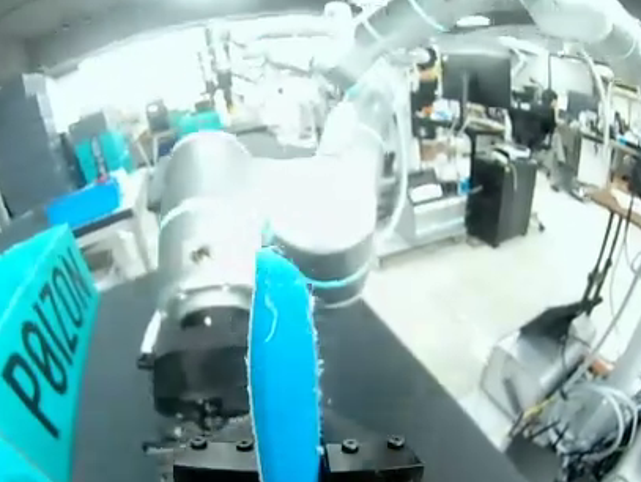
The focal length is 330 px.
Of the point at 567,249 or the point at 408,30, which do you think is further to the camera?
the point at 567,249

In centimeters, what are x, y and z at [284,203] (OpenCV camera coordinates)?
(-3.3, -3.4, 30.6)

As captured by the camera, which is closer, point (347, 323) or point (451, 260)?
point (347, 323)

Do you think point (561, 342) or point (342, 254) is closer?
point (342, 254)

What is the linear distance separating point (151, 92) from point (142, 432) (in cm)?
435.8

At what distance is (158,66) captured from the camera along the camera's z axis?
344.9 centimetres

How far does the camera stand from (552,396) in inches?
27.43

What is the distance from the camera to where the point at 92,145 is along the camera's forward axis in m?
1.378

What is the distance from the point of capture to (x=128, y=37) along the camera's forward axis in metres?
3.130

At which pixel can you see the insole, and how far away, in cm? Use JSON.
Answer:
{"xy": [287, 427], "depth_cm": 6.1}

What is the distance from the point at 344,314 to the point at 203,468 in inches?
14.53

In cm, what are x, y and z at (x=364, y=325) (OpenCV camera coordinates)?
(5.6, 10.4, 40.5)

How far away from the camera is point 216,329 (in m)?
0.193

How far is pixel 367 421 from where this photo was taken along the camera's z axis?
0.277 meters

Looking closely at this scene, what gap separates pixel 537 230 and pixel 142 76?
4.571 metres

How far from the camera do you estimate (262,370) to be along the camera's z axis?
61mm

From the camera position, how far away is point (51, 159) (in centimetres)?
113.0

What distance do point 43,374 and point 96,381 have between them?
0.081 metres

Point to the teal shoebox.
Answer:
[5,363]
